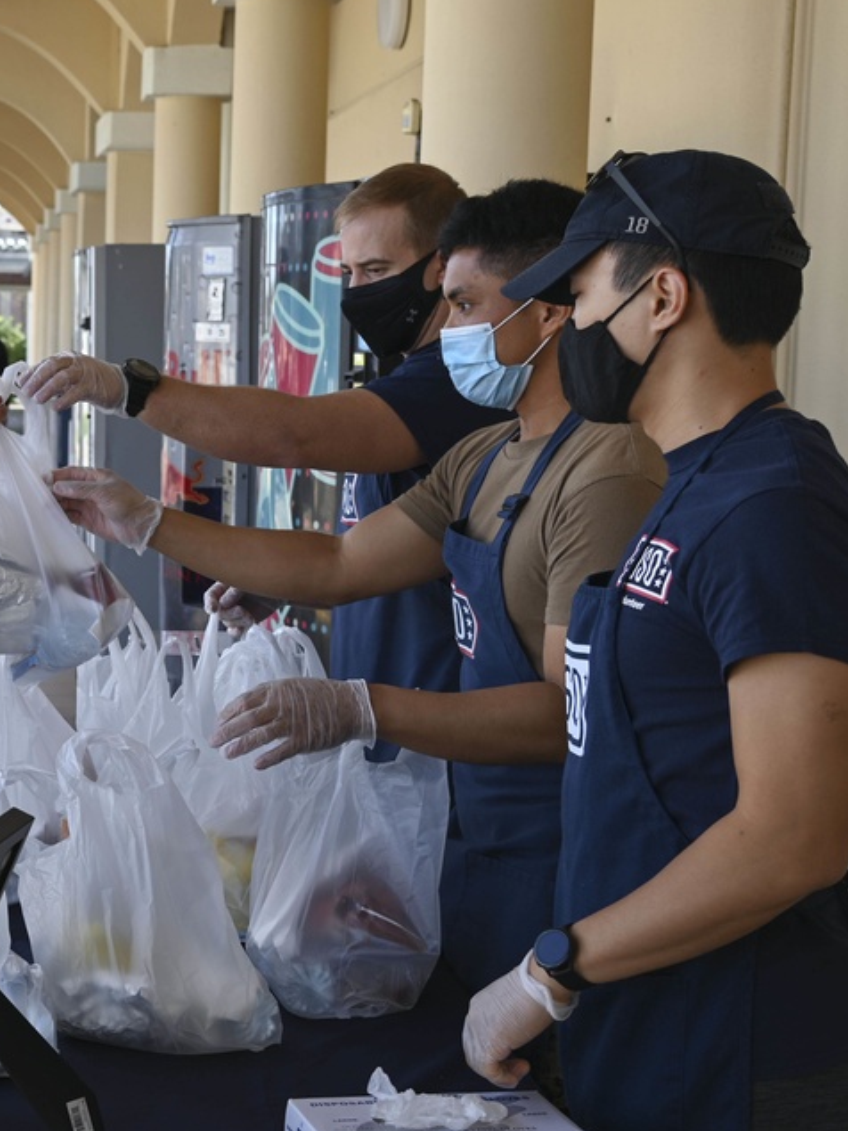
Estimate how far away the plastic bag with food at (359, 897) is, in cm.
225.8
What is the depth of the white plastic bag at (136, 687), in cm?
272.5
